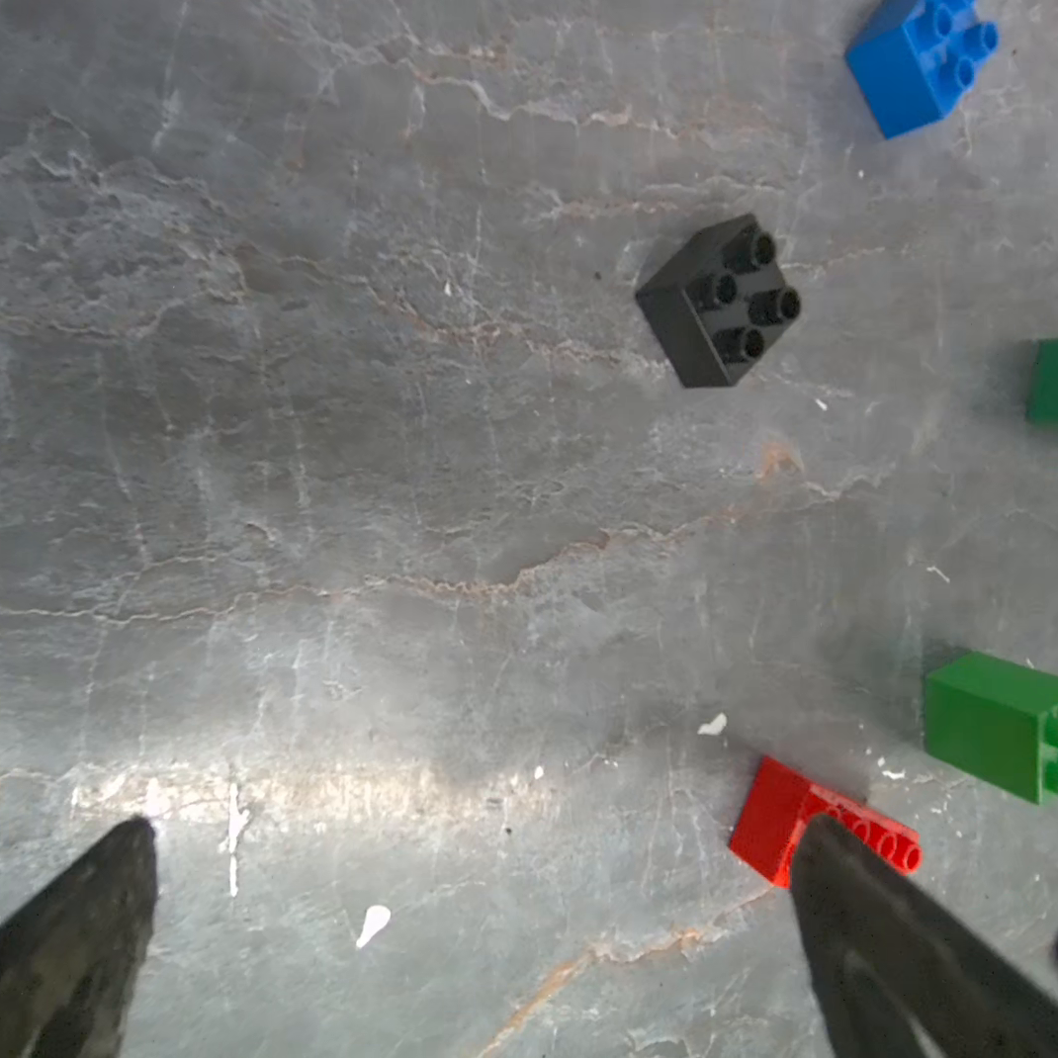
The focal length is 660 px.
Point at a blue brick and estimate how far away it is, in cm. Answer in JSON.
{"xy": [914, 58], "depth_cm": 19.8}
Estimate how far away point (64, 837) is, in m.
0.139
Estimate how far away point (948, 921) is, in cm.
7.2
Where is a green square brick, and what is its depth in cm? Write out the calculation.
Position in the image: (1013, 722)
Edges: (994, 784), (1030, 667)
Size in pixels = √((1030 - 994)² + (784 - 667)²) = 122 px
Physical size ≈ 4.3 cm
Distance from the camera = focal length · physical size / size in pixels = 660 · 4.3 / 122 = 23.3 cm
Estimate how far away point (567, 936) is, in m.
0.196
